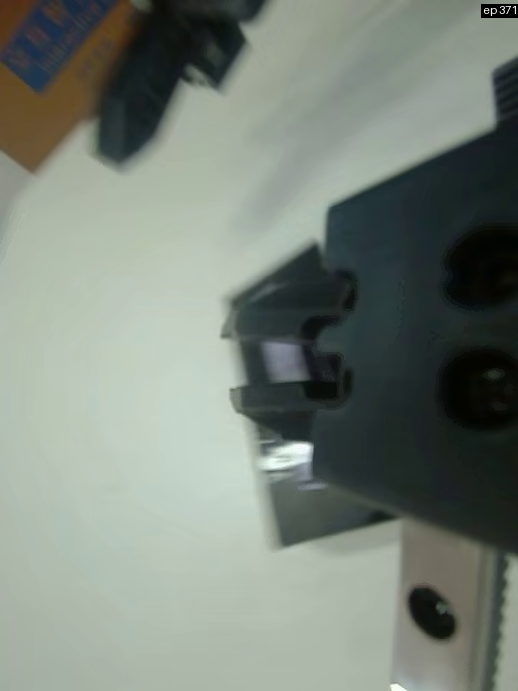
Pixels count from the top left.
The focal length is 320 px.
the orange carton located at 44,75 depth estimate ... 100.4 cm.
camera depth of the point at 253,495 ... 15.4 cm.
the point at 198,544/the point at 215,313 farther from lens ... The point at 215,313.
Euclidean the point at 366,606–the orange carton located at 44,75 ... 155.9 cm.
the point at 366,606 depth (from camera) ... 11.2 cm.
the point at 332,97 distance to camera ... 23.0 cm.
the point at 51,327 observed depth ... 38.4 cm.
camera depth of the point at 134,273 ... 31.9 cm.
